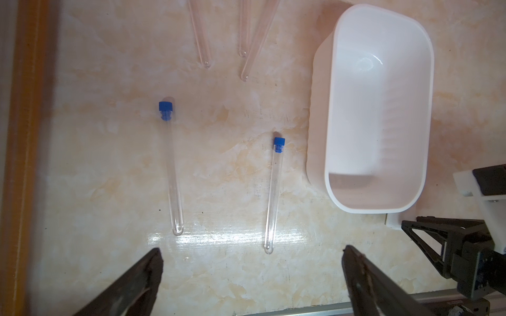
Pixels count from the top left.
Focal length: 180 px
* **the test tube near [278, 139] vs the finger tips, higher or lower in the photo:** higher
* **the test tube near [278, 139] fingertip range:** 17.8 centimeters
